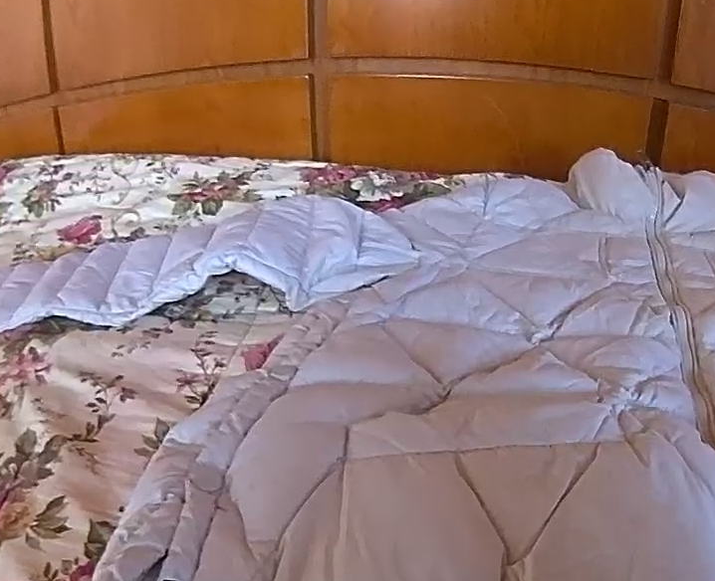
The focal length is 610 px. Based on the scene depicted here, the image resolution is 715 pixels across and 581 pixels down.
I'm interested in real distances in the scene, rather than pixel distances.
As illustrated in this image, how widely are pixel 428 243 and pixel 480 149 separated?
0.819 ft

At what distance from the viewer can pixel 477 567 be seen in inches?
8.11

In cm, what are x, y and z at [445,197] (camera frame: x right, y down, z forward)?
(8.1, -8.9, 57.6)

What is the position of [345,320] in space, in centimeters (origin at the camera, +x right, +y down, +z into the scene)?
(-0.8, 1.9, 39.9)

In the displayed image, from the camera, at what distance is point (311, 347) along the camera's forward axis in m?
0.368

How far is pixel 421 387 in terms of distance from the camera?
0.323 meters

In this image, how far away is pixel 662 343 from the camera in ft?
1.169

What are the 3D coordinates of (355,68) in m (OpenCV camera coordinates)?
(-0.010, -0.263, 0.696)

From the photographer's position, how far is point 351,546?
21.9 centimetres

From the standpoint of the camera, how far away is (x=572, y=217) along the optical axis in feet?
1.751

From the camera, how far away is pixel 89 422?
35.7cm

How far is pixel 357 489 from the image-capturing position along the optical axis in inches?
9.61

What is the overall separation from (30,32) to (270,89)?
388 millimetres

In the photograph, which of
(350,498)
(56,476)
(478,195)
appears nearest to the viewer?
(350,498)

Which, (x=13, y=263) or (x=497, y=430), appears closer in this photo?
(x=497, y=430)

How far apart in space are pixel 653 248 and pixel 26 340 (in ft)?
1.726

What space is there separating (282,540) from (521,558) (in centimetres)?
9.4

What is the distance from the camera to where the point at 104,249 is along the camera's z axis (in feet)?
1.792

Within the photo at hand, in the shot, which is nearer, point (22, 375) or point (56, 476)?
point (56, 476)

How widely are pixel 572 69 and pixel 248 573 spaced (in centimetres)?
62.2

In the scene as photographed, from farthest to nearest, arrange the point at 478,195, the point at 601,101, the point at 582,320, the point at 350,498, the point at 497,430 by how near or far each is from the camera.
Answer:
1. the point at 601,101
2. the point at 478,195
3. the point at 582,320
4. the point at 497,430
5. the point at 350,498

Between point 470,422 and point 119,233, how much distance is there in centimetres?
47.8

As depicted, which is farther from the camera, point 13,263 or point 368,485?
point 13,263
